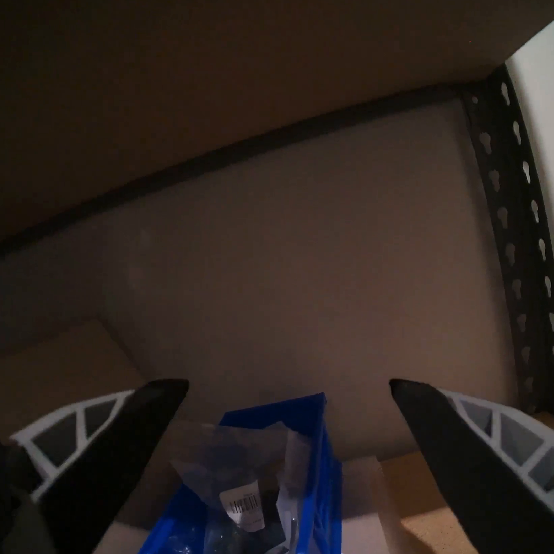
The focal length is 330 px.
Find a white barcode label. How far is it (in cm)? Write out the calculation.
Position in the image: (241, 500)
Endpoints: (227, 515), (261, 504)
Apparent size = √((261 - 227)² + (515 - 504)²) = 36 px
True size ≈ 2.3 cm
Distance from the camera = focal length × true size / apparent size = 330 × 2.3 / 36 = 21.1 cm
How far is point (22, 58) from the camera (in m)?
0.090
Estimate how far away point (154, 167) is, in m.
0.284
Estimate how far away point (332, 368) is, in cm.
36.0
